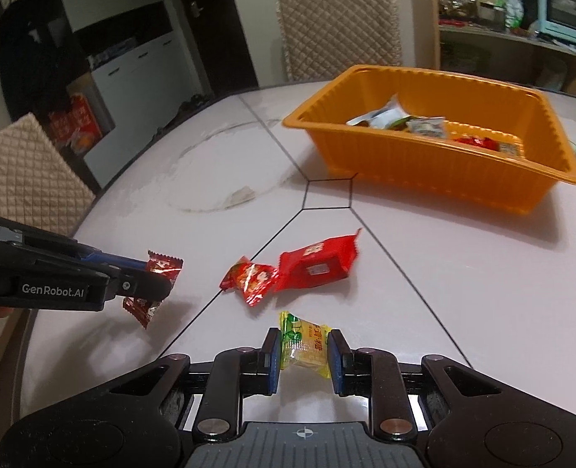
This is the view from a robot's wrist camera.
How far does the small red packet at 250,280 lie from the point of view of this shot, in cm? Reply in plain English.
I'd estimate 22.5 centimetres.

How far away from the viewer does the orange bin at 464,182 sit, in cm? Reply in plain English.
About 24.4 centimetres from the camera.

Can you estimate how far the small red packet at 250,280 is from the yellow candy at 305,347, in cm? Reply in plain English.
roughly 10.1 centimetres

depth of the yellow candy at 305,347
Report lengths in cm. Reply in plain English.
Maybe 13.2 centimetres.

